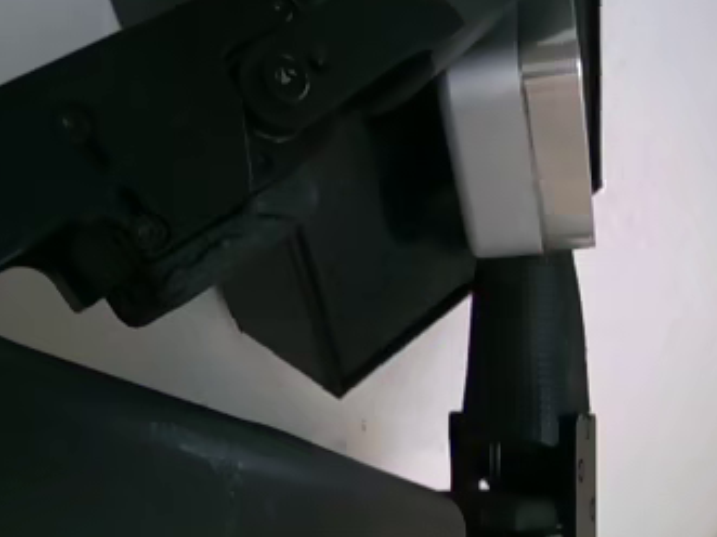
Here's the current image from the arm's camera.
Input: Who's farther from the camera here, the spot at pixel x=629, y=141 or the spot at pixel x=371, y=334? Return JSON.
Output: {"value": "spot at pixel x=629, y=141"}
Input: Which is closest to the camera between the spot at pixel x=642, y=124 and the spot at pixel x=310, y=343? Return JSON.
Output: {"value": "spot at pixel x=310, y=343"}
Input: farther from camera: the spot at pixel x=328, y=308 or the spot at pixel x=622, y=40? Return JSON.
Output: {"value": "spot at pixel x=622, y=40"}
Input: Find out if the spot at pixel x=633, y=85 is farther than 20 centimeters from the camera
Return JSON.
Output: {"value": true}
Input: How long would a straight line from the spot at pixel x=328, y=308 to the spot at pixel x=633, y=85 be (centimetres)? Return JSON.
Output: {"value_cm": 15.5}
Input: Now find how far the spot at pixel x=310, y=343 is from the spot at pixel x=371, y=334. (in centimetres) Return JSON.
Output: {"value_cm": 1.2}
